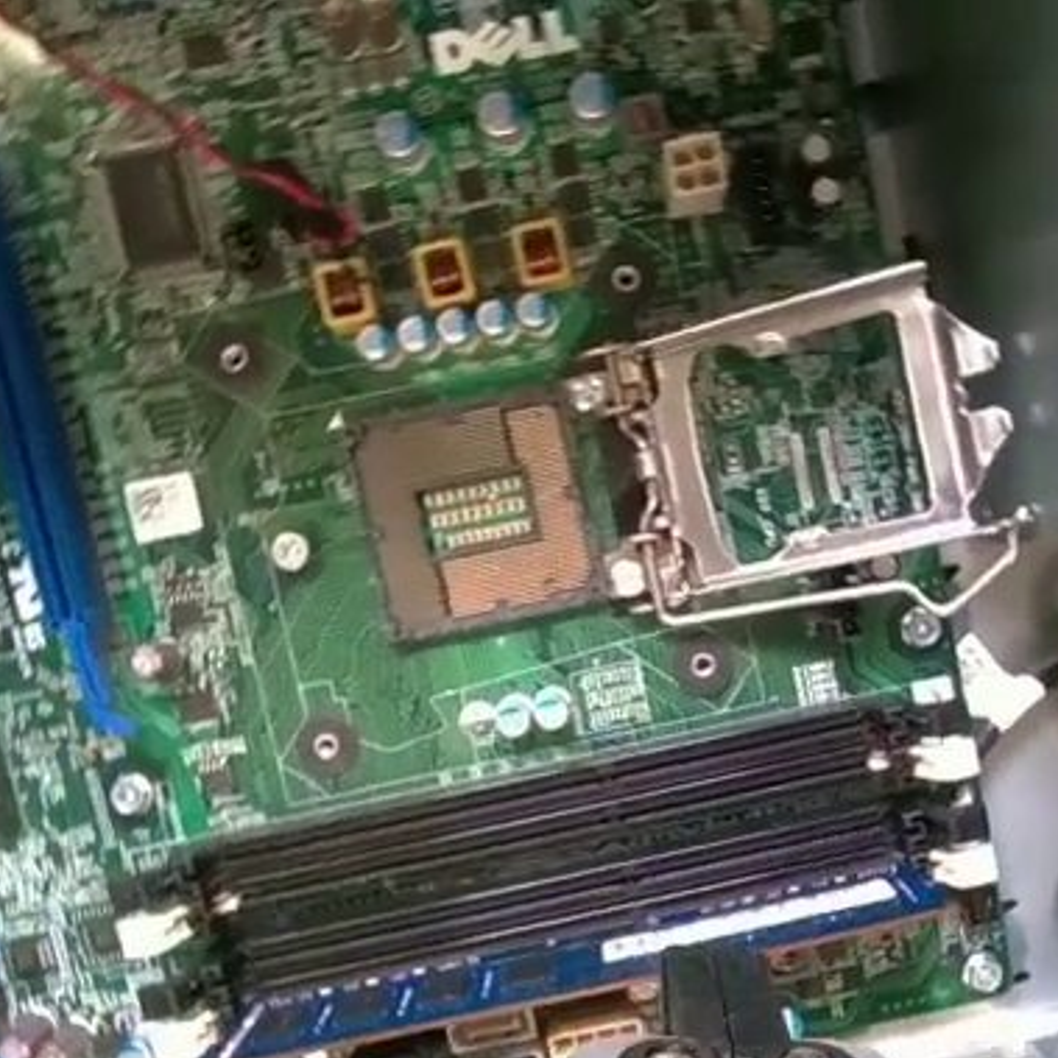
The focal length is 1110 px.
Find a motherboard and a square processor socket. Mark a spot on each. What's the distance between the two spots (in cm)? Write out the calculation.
Motherboard: pixel (339, 598), depth ≈ 21.3 cm
Square processor socket: pixel (481, 529), depth ≈ 21.2 cm
Difference in the image plane ≈ 3.1 cm
Depth difference = 21.3 − 21.2 = 0.1 cm
Distance = √(difference in the image plane² + depth difference²) = √(3.1² + 0.1²) = 3.1 cm
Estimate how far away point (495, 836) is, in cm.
21.3
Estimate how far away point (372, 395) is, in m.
0.21
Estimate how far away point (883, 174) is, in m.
0.21
